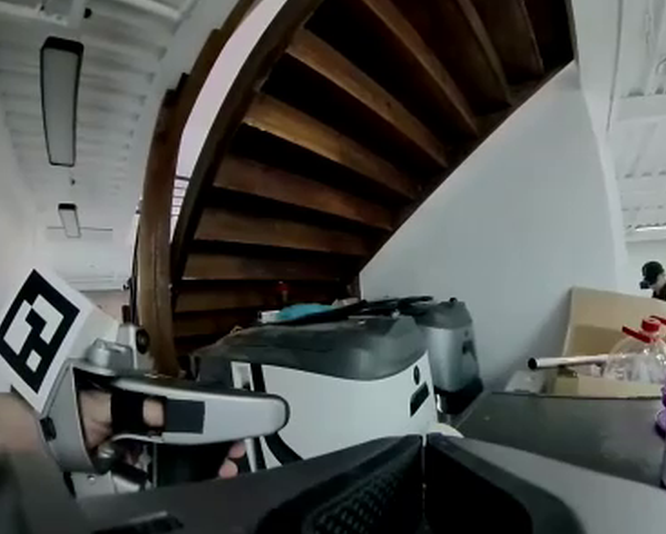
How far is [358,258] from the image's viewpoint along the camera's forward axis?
81.42 inches

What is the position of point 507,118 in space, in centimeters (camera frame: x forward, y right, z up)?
(136.9, 98.3, 95.1)

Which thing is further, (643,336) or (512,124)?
(512,124)

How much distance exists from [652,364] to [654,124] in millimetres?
2619

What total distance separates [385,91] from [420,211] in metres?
0.827

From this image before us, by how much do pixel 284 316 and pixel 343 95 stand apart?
2.834ft

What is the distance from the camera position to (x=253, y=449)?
24.61 inches

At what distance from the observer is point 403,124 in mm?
1255

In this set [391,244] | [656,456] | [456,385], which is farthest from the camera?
[391,244]

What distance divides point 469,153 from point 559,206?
2.111ft

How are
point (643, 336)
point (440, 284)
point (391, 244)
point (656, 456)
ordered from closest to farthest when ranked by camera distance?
point (656, 456)
point (643, 336)
point (440, 284)
point (391, 244)

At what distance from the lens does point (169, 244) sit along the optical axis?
1.438 m

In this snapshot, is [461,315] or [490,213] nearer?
[461,315]

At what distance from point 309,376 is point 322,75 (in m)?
0.986

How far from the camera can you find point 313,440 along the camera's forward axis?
1.799 ft

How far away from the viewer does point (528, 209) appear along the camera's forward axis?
1296 millimetres

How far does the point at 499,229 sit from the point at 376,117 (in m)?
0.932

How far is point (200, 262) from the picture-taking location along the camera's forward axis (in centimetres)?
148.8

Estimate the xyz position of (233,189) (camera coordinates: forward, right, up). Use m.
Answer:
(1.181, -0.420, 0.318)

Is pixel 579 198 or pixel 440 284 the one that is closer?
pixel 579 198

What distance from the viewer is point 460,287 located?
1583 millimetres

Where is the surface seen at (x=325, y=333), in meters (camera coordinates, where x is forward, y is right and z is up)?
(0.644, -0.020, -0.153)

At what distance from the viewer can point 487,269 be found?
146.3 centimetres
